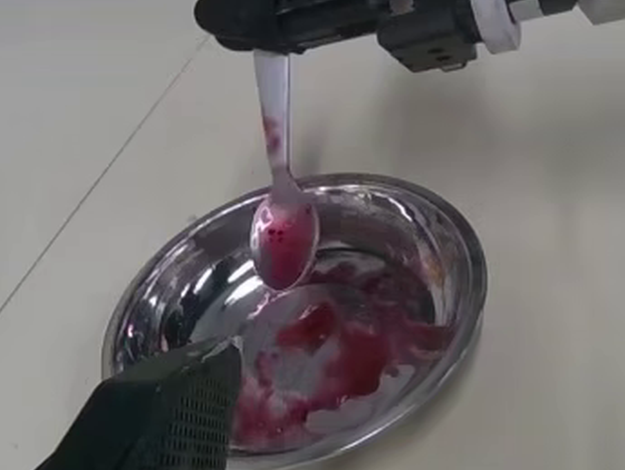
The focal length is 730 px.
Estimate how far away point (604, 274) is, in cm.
27.1
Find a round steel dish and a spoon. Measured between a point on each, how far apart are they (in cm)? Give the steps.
Round steel dish: pixel (200, 291), depth: about 28.6 cm
Spoon: pixel (285, 231), depth: about 28.5 cm
Difference across the image: about 4.1 cm
Depth difference = 28.6 - 28.5 = 0.1 cm
Straight-line distance = sqrt(difference across the image^2 + depth difference^2) = sqrt(4.1^2 + 0.1^2) = 4.1 cm
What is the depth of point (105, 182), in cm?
38.6
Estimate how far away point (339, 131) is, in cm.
37.3
